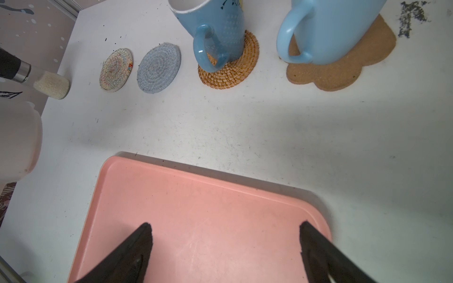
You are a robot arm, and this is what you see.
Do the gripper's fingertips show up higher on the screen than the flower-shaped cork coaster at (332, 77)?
No.
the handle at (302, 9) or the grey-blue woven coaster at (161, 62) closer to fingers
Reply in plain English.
Considering the handle at (302, 9) and the grey-blue woven coaster at (161, 62), the one nearest the gripper tips turns out to be the handle.
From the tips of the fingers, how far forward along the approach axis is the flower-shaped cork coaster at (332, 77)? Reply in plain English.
Measured along the approach axis, the fingertips are short of the flower-shaped cork coaster at (332, 77) by 5.9 in.
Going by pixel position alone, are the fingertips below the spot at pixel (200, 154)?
Yes.
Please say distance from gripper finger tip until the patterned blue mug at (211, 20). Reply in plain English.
The patterned blue mug at (211, 20) sits 7.6 in from the gripper's fingertips.
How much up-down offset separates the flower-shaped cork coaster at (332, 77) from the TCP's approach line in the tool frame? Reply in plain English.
The vertical component of the flower-shaped cork coaster at (332, 77)'s offset from the gripper axis, in the wrist image, is 2.5 in up.
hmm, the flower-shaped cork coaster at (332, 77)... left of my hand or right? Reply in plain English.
With respect to the fingers, the flower-shaped cork coaster at (332, 77) is located on the right.
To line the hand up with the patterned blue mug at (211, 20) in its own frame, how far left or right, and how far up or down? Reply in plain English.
The alignment correction needed for the patterned blue mug at (211, 20) in the tool frame is 0.7 in left and 4.7 in up.
